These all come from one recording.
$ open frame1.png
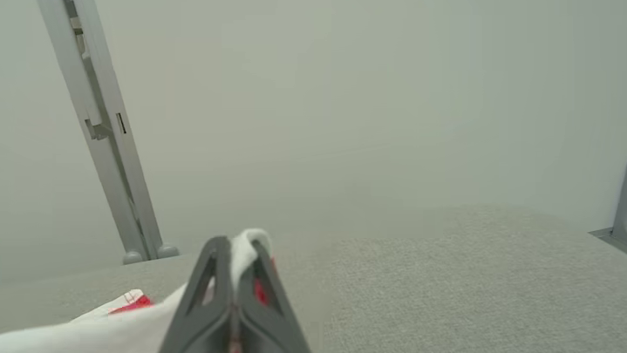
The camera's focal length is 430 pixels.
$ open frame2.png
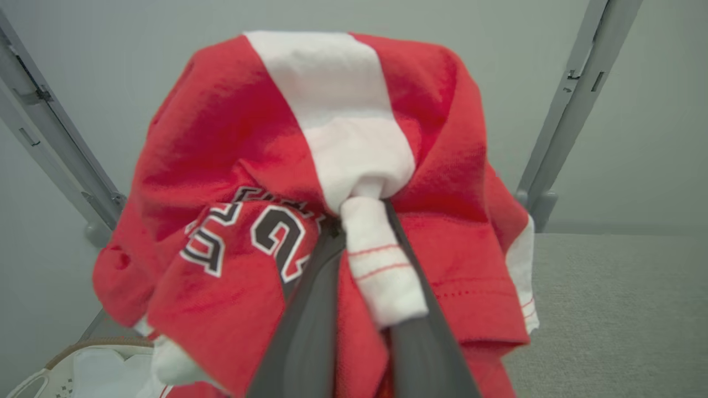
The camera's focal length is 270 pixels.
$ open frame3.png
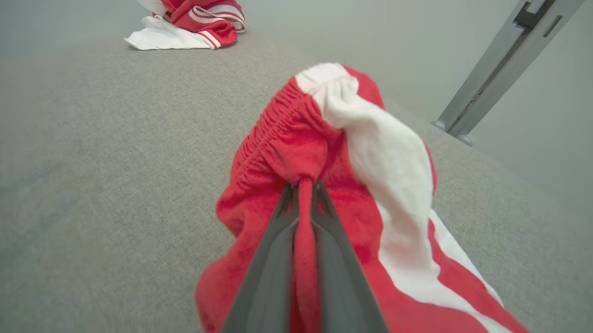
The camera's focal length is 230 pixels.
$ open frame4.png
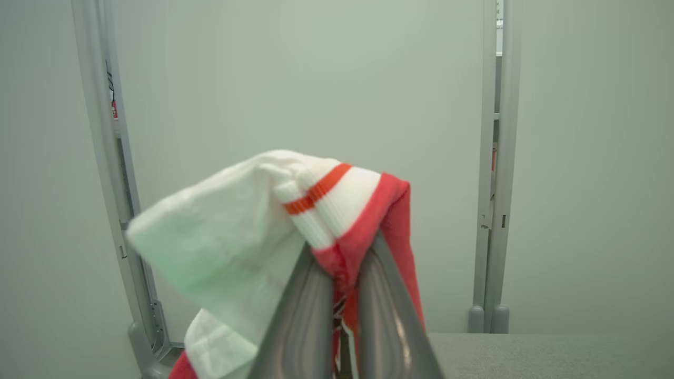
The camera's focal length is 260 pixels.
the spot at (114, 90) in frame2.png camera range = 49.2 cm
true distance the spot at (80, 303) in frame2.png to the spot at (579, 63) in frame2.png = 101.6 cm
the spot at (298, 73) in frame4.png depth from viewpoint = 63.7 cm
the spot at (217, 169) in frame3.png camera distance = 19.7 cm
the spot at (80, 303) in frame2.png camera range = 50.4 cm
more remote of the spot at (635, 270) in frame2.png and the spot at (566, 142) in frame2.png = The spot at (566, 142) in frame2.png
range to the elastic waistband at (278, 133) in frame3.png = 9.4 cm
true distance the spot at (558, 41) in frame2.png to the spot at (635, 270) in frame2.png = 34.7 cm
